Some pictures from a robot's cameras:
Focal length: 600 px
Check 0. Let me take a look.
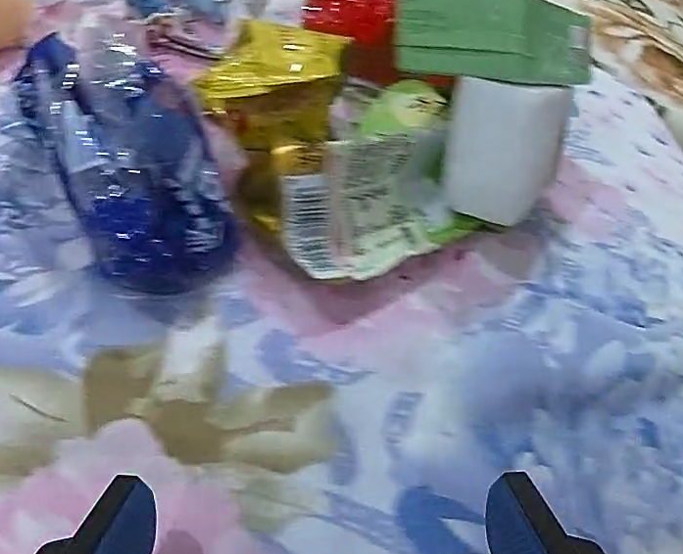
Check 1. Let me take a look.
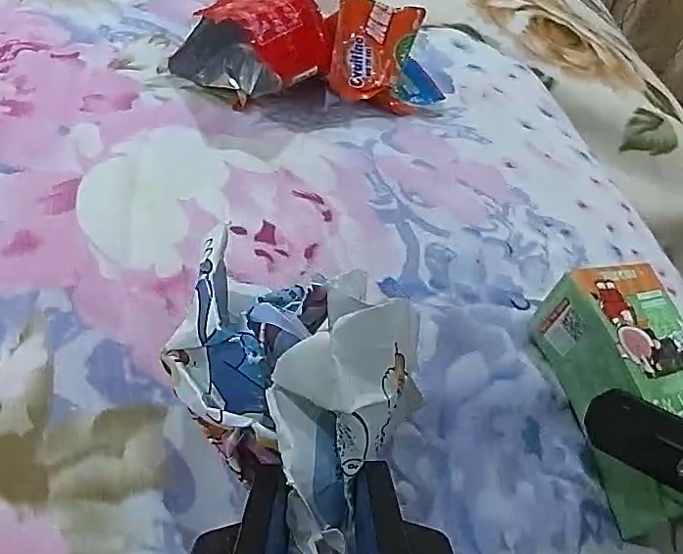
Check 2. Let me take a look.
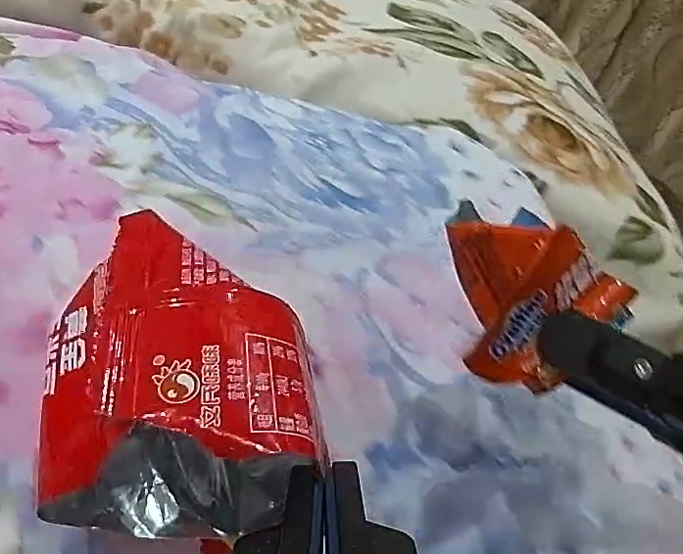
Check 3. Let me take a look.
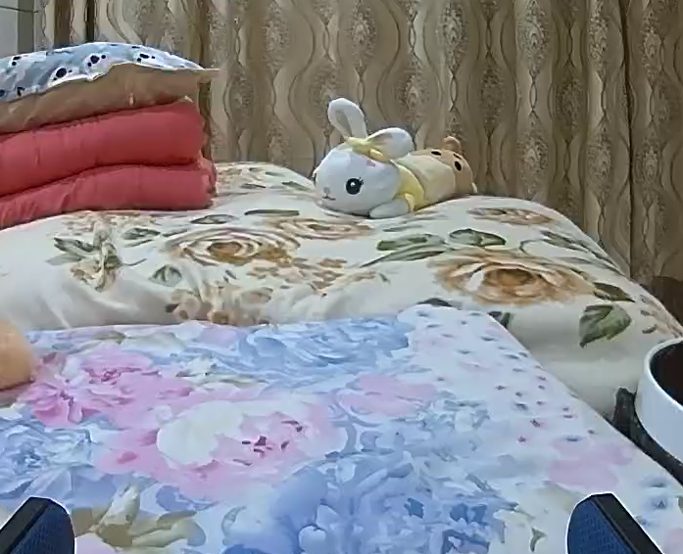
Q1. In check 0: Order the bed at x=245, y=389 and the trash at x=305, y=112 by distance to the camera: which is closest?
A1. The nearer one is the bed.

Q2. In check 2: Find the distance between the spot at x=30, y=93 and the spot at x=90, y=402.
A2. 8.4 inches or so.

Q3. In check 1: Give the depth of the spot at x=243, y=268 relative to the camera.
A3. Somewhere near 7.6 inches.

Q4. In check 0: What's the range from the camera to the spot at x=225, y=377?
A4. 6.3 inches or so.

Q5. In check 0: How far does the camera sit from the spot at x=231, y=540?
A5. 5.0 inches or so.

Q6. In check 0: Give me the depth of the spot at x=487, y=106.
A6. It's roughly 7.6 inches from the lens.

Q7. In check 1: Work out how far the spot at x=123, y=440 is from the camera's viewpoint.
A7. I'd estimate 5.5 inches.

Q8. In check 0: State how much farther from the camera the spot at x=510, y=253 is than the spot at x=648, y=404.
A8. 1.5 inches, approximately.

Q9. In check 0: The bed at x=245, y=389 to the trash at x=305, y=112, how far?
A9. They're about 4.4 inches apart.

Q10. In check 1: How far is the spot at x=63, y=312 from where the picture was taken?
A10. It's 6.3 inches away.

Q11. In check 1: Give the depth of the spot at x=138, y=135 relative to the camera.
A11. That's 8.9 inches.

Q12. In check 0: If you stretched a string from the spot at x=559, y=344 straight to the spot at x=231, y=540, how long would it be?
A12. About 5.0 inches apart.

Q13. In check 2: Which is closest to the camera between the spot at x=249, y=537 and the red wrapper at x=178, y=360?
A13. The spot at x=249, y=537 is in front.

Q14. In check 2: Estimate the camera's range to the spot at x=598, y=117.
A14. Somewhere near 23.7 inches.

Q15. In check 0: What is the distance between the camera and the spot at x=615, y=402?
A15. I'd estimate 7.3 inches.

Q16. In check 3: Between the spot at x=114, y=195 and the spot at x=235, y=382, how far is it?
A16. I get 25.1 inches.

